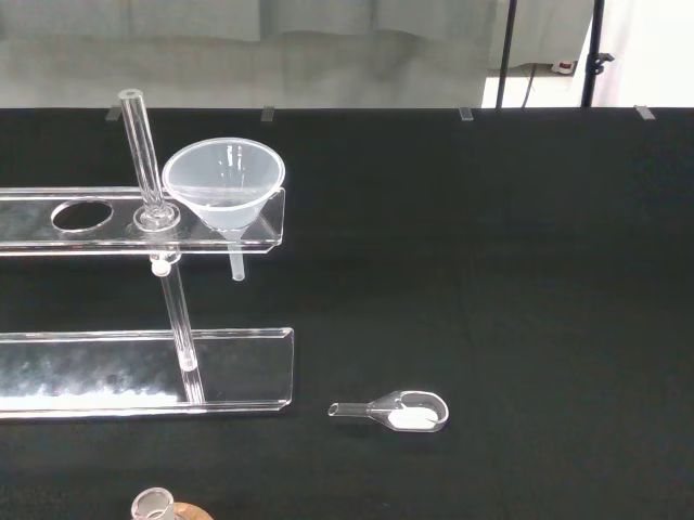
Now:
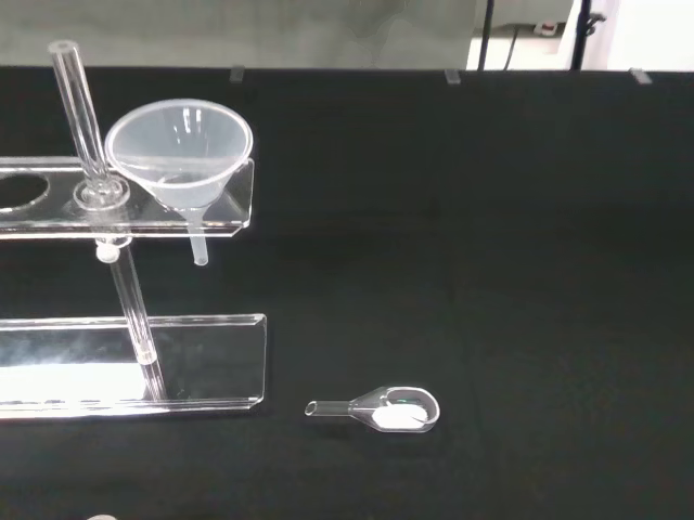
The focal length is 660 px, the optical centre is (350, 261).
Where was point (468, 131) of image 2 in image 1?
[480, 165]
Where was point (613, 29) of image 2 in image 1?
[621, 68]
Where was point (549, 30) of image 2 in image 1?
[566, 69]
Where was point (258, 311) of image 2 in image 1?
[287, 324]
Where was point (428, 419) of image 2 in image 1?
[439, 420]
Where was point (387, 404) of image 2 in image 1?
[402, 406]
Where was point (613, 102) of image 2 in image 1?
[616, 137]
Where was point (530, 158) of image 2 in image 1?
[537, 189]
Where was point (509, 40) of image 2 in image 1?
[526, 78]
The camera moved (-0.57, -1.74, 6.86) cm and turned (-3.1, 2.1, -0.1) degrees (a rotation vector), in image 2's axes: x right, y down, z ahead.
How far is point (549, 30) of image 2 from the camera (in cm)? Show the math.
Match in image 1: (566, 69)
Lens distortion: small
Corrected for the turn = (566, 69) rotated by (3.1, -2.1, 0.1) degrees = (543, 32)
Disparity in x = 543 - 549 = -6 px, too small to triangulate
Depth ≈ 262.3 cm
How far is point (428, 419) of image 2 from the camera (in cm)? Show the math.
Match in image 1: (439, 420)
Lens distortion: small
Corrected for the turn = (439, 420) rotated by (3.1, -2.1, 0.1) degrees = (413, 382)
Disparity in y = 382 - 419 = -37 px
Pixels from centre = 382 - 261 = 121 px
Depth = (focal length * move down - pixels from centre * move ahead) / disparity = (660 * (-1.74) - 121 * 6.86) / (-37) = (-1148.4 - 830.06) / (-37) = -1978.46 / (-37) = 53.5 cm
